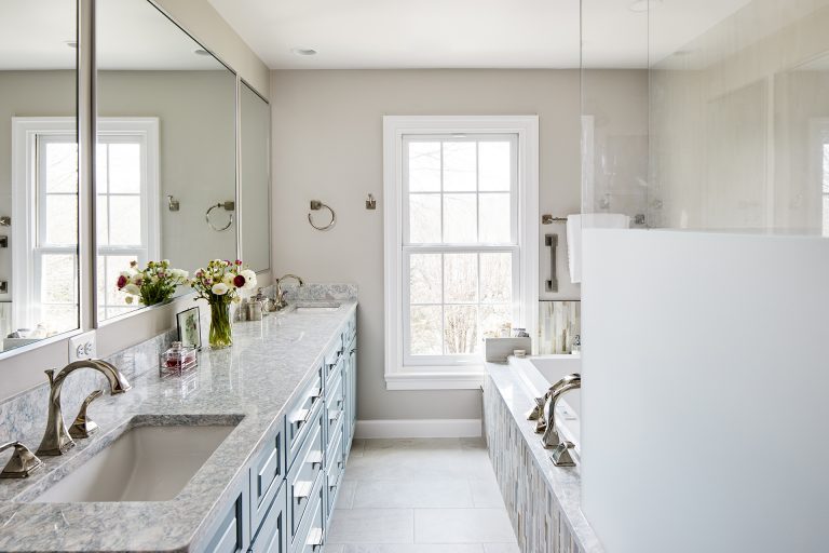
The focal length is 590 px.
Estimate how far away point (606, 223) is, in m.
1.303
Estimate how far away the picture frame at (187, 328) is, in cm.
240.9
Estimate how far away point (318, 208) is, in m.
3.971
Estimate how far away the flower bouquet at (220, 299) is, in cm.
249.6
